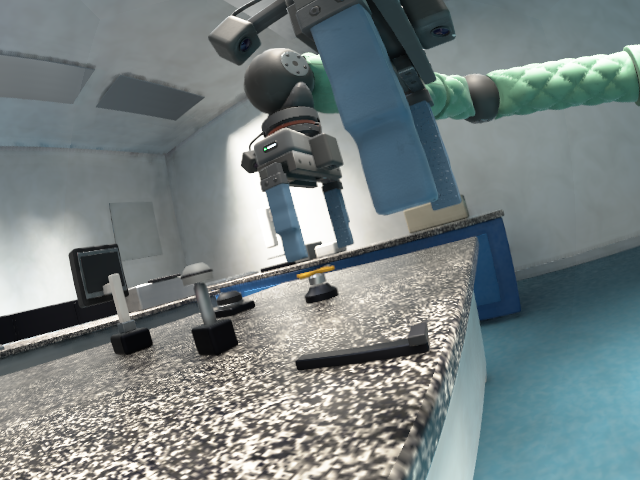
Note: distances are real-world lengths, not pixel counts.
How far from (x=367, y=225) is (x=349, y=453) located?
153.84 inches

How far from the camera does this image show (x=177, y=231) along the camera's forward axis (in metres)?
5.822

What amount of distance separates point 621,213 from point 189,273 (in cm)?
410.9

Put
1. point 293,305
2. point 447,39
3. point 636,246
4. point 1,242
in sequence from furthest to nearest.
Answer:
point 1,242 > point 636,246 > point 293,305 > point 447,39

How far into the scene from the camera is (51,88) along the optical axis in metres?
2.604

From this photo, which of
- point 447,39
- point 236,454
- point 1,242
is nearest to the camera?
point 447,39

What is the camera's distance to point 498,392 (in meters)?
1.336

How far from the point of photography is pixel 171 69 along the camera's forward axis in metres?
3.421

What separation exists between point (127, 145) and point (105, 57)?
248.2 cm

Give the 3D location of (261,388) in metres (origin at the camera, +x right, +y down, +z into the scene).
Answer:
(-0.070, 0.179, 0.360)

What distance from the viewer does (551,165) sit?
2902mm

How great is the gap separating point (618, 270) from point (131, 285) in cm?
642.4

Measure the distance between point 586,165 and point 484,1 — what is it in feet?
7.683

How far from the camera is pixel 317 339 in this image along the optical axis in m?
0.530

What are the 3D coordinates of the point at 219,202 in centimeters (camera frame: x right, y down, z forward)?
(-167.4, -62.5, 523.1)

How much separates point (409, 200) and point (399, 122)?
2.5 centimetres

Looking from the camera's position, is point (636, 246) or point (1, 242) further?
point (1, 242)

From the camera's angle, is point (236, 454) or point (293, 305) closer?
point (236, 454)

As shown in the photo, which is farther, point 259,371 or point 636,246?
point 636,246

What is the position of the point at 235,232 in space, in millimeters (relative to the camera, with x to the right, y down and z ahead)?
(-1357, -120, 5115)

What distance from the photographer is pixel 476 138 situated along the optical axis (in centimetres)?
328.8

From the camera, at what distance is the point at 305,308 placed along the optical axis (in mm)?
889

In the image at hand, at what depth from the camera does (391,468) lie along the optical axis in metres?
0.165
